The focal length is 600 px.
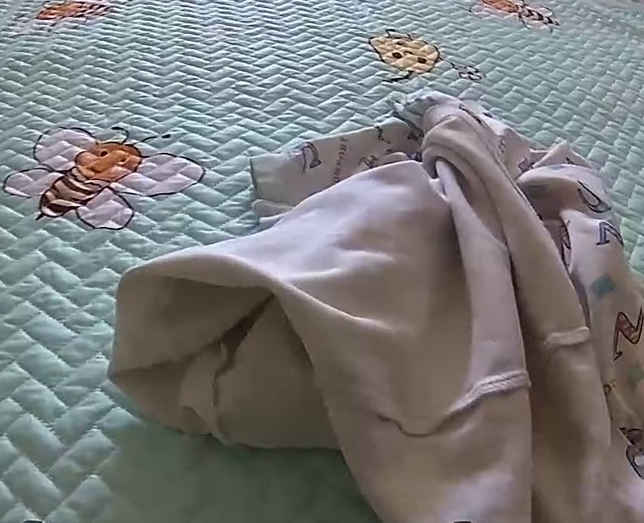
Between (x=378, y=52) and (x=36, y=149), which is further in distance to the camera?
(x=378, y=52)

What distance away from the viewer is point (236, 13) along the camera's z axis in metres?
0.644

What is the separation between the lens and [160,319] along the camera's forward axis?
238 millimetres

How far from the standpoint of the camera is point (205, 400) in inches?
9.21

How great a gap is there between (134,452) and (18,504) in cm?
5.5

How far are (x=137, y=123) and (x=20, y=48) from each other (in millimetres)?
254

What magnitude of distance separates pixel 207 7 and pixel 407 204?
52.8cm

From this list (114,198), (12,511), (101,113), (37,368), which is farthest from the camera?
(101,113)

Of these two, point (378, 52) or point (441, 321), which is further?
point (378, 52)

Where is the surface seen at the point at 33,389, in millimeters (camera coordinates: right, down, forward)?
(-133, 56, 251)

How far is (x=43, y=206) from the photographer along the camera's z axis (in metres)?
0.356

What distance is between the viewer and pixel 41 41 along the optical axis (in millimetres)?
583

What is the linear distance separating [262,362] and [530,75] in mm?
486

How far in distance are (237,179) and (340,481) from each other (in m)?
0.220

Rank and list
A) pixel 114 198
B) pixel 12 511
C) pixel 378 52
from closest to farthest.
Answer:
pixel 12 511
pixel 114 198
pixel 378 52

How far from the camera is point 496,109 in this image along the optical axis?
50.8cm

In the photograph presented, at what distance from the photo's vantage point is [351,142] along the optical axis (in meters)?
0.382

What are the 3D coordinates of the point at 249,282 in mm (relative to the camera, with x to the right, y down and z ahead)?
(-27, 7, 220)

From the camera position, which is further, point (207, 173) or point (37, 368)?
point (207, 173)

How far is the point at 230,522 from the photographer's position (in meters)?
0.215

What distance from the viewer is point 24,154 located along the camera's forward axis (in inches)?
15.89

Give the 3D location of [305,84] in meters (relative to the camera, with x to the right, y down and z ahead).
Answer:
(-0.011, -0.153, 0.503)

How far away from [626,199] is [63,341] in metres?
0.406
